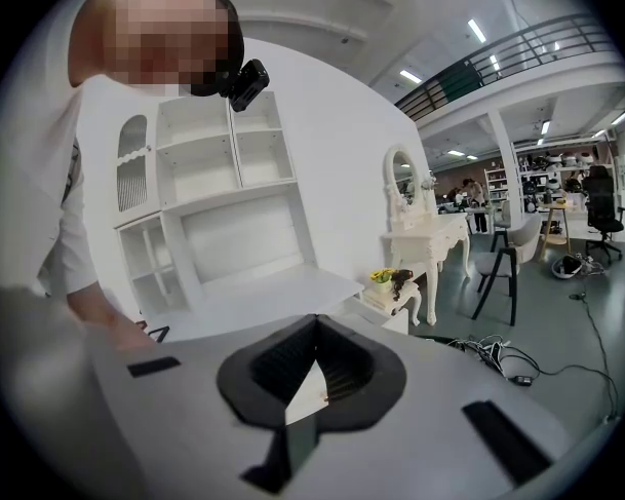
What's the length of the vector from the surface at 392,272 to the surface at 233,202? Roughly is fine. 1147 mm.
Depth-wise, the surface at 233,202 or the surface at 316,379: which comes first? The surface at 316,379.
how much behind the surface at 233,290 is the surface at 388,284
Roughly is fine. 158 mm.
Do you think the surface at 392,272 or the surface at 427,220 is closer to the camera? The surface at 392,272.
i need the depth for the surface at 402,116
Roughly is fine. 1361 mm.
